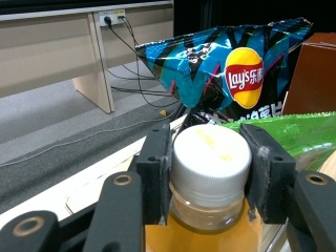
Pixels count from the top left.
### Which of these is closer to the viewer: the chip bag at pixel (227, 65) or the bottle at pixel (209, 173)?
Out of the chip bag at pixel (227, 65) and the bottle at pixel (209, 173), closest to the camera is the bottle.

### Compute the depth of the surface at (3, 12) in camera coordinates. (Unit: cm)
In camera coordinates, the surface at (3, 12) has a depth of 69.7 centimetres.

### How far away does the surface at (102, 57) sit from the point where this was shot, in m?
The surface at (102, 57) appears at a camera distance of 1.436 metres.

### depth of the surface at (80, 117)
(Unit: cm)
From the lens, the surface at (80, 117) is about 165.2 centimetres away.

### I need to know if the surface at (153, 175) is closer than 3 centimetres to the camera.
No

